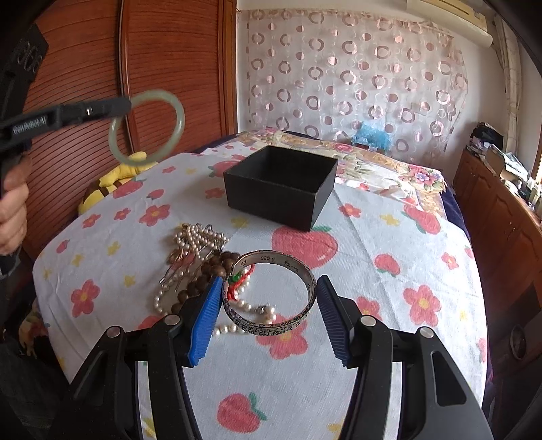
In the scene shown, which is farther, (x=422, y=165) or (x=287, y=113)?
(x=287, y=113)

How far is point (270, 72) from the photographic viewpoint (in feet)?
5.699

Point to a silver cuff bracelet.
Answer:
(271, 298)

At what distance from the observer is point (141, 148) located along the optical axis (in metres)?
0.808

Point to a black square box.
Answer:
(283,184)

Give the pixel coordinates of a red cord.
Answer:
(237,283)

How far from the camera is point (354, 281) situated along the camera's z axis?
204 mm

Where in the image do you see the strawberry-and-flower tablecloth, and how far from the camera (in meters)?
[390,271], 0.210 meters

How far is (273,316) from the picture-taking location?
176mm

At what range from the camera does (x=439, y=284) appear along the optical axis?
0.618ft

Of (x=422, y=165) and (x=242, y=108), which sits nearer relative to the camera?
(x=422, y=165)

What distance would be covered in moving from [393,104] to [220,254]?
2.085m

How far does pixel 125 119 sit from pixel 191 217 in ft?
2.662

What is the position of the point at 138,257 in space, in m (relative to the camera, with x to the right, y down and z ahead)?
(-0.166, 0.038, 0.225)

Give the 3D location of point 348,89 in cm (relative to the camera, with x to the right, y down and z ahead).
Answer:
(73.5, -130.8, 155.8)

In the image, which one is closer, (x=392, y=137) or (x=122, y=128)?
(x=122, y=128)

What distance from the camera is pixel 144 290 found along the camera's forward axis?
190mm

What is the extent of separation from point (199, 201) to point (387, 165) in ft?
3.971

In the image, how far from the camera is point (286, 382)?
0.426 ft

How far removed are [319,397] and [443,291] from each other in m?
0.190

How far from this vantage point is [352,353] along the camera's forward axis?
2.45 inches
